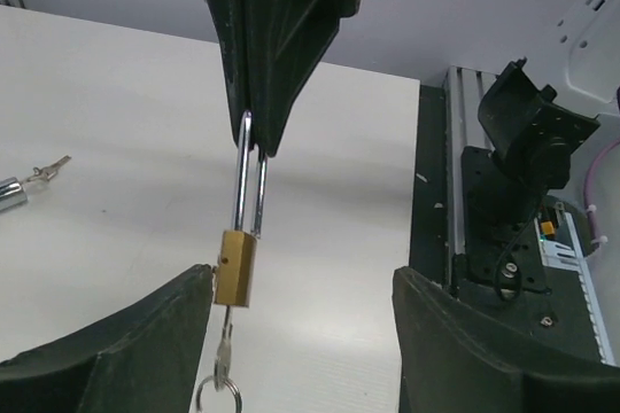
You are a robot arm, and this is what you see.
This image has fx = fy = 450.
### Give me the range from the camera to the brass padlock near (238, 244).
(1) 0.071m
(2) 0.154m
2

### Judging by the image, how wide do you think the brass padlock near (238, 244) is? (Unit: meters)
0.012m.

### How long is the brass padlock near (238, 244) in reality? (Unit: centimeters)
2.6cm.

